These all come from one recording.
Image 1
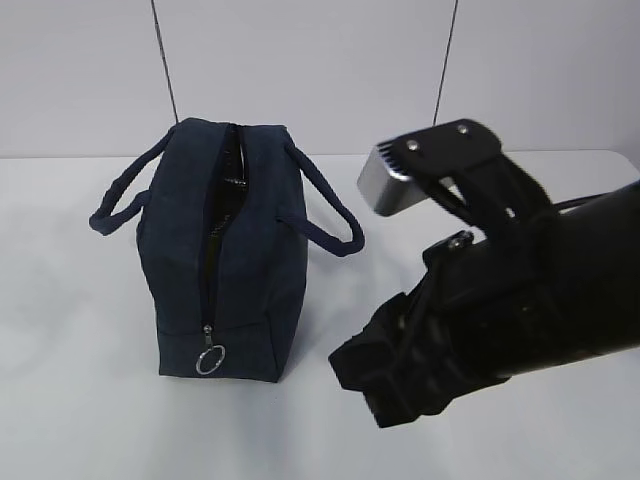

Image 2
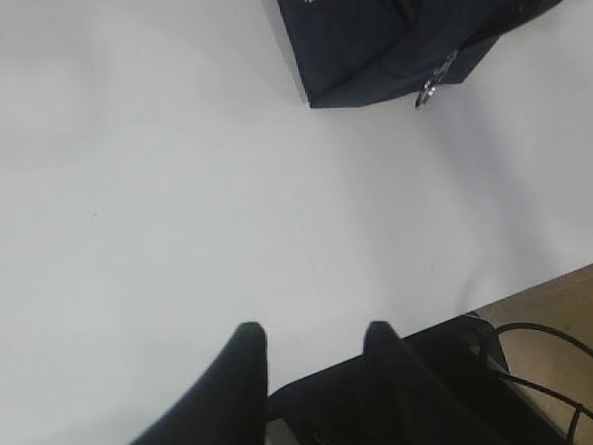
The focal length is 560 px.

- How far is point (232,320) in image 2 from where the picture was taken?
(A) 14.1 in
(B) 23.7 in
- (A) 14.1 in
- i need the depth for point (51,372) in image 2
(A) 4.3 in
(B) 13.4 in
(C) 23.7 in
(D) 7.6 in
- (B) 13.4 in
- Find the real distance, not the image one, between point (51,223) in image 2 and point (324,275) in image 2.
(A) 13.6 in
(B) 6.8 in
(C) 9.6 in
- (B) 6.8 in
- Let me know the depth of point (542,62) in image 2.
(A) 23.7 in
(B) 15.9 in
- (B) 15.9 in
